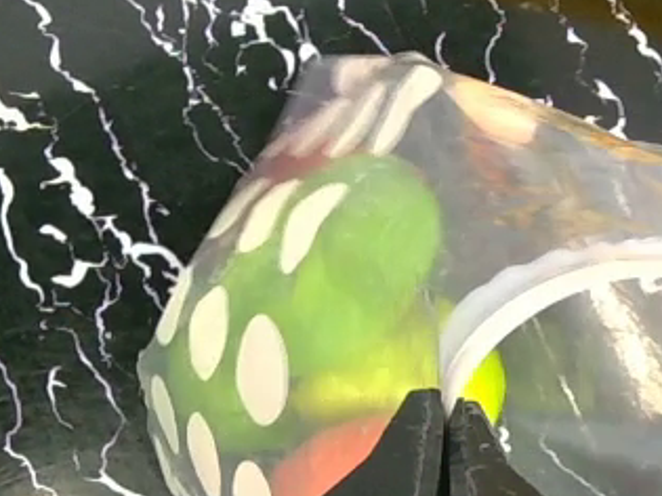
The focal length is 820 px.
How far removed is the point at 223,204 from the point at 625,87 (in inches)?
8.96

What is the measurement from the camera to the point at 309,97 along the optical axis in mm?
399

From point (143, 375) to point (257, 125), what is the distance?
0.129m

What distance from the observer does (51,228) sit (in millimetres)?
389

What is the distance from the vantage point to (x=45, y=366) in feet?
1.245

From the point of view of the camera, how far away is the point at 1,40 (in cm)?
39.8

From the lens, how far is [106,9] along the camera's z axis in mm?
407

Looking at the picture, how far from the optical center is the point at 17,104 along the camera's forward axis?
39.5cm

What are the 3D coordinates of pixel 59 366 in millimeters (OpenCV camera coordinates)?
(-118, 53, 380)

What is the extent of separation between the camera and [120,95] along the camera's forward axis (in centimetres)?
40.2

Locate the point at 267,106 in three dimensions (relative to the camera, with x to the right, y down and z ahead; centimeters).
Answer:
(-2.9, -6.8, 41.2)

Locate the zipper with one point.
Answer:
(604, 263)

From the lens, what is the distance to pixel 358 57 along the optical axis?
0.414 m

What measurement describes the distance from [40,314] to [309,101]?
15.3 cm
